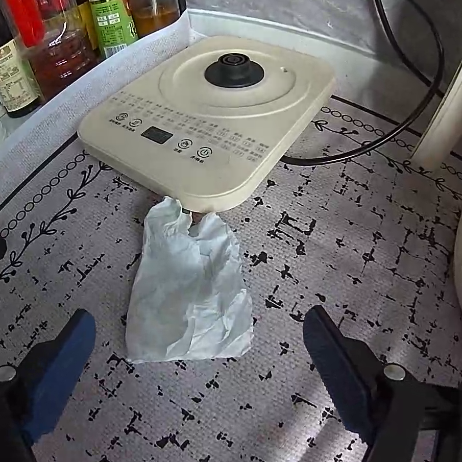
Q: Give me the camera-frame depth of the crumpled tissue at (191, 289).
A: 17.5 cm
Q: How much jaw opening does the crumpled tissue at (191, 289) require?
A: 6.7 cm
